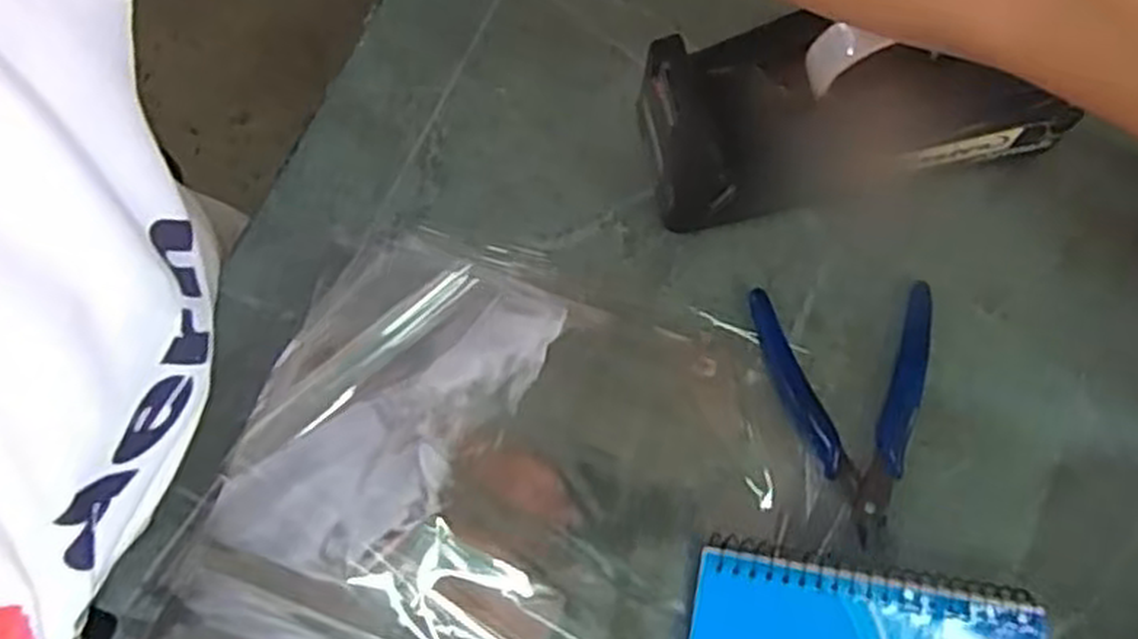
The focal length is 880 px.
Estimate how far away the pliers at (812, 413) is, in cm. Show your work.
Edge pixels: (753, 289), (865, 544)
Actual size across the view ≈ 13.2 cm
Size in the image = √((865 - 753)² + (544 - 289)²) = 279 px
Depth = focal length · actual size / size in the image = 880 · 13.2 / 279 = 41.6 cm
